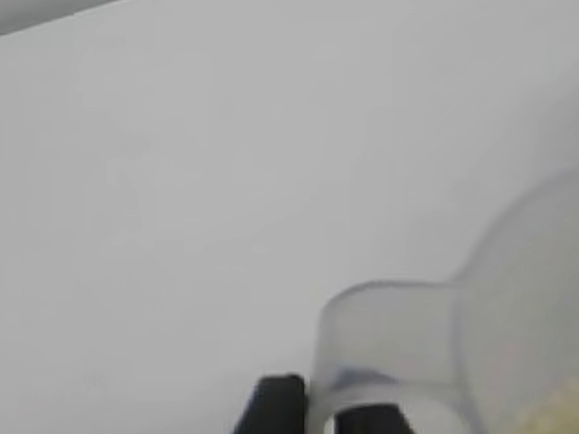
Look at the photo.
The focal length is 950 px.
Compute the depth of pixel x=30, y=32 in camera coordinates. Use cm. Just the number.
35.2
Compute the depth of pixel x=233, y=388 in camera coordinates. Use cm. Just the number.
21.3
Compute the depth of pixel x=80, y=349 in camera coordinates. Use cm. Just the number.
23.0
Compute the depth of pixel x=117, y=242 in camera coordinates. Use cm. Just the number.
25.7
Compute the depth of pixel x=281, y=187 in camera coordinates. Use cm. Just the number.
26.4
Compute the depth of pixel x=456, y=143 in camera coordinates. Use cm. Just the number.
26.7
